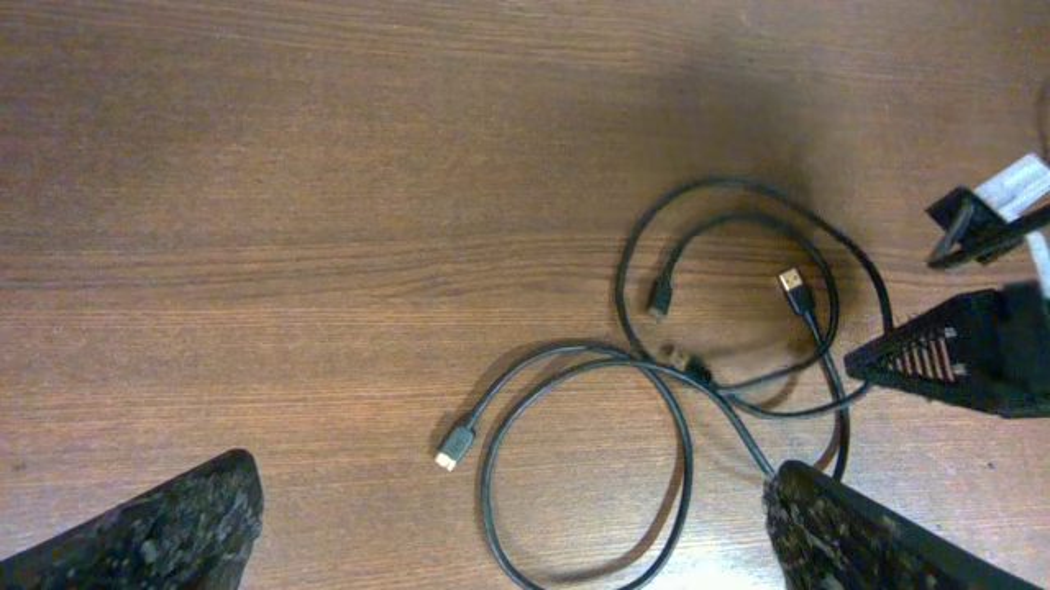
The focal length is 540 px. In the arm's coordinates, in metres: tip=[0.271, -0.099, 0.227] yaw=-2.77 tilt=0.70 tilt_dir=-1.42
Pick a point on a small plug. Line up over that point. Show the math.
Small plug: at (456, 441)
Spot straight below the gripper: (455, 437)
Gap right in the image ≈ 0.001 m
Gap up in the image ≈ -0.003 m
Image right, in the arm's axes = (cos(yaw), sin(yaw)) = (cos(-2.77), sin(-2.77)) = (-0.932, -0.363)
Image up, in the arm's axes = (-sin(yaw), cos(yaw)) = (0.363, -0.932)
Move = gap right × image right + gap up × image up = 0.001 × (-0.932, -0.363) + (-0.003) × (0.363, -0.932) = (-0.002, 0.002) m
Goal = tip + move = (0.271, -0.099) + (-0.002, 0.002) = (0.269, -0.097) m
Distance to move = √((-0.002)² + 0.002²) = 0.003 m
Lined up before the move (within 0.02 m)? 0.003 < 0.02, so yes
